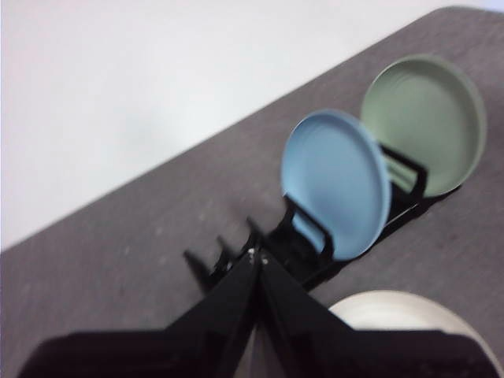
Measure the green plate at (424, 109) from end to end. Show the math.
Physical span ≈ 18.8 cm
Edge pixels: (386, 67), (474, 167)
Apparent span = √((474 - 386)² + (167 - 67)²) = 133 px
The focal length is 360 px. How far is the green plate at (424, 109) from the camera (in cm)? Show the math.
Depth = focal length × physical span / apparent span = 360 × 18.8 / 133 = 50.9 cm
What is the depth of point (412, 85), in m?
0.52
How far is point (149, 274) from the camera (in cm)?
59.3
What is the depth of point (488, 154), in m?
0.58
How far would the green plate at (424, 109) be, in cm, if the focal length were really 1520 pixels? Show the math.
Depth = focal length × physical span / apparent span = 1520 × 18.8 / 133 = 214.9 cm
